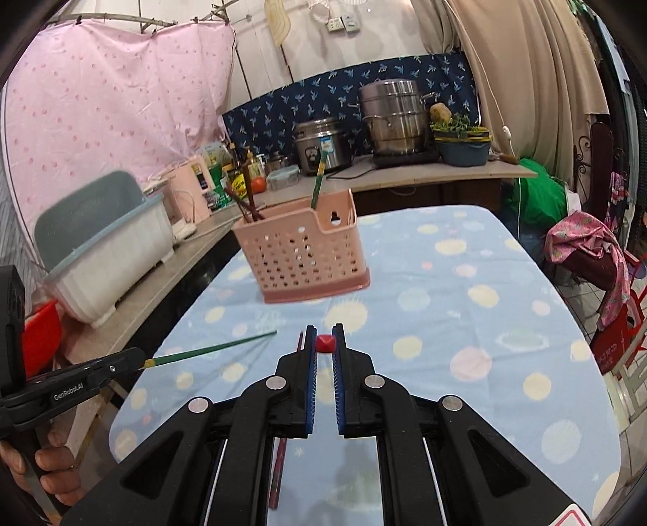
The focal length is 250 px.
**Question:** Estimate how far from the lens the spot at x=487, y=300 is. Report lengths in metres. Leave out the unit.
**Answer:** 0.288

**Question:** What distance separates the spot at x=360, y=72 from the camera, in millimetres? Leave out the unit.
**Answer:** 979

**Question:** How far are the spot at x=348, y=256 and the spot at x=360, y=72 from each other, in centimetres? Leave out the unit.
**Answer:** 118.5

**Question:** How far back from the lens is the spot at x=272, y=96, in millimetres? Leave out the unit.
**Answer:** 1124

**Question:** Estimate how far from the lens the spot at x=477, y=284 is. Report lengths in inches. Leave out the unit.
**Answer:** 12.5

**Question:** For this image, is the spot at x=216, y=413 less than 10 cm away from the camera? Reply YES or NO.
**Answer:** YES.

